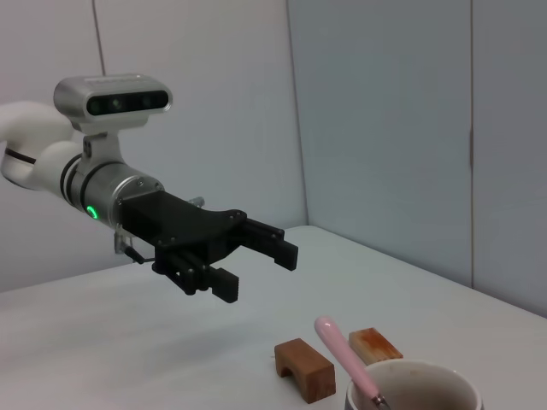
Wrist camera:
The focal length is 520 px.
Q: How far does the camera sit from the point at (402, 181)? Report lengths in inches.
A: about 29 inches
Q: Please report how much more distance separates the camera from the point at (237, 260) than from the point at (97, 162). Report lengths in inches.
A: about 15 inches
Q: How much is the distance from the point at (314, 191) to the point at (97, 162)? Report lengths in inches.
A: about 22 inches
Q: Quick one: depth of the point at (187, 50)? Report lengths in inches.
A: about 34 inches
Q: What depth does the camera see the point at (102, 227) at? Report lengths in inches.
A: about 34 inches
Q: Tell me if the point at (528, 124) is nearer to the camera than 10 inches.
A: no
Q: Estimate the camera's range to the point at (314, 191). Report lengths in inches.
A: about 38 inches
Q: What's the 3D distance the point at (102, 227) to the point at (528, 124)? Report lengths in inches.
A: about 26 inches
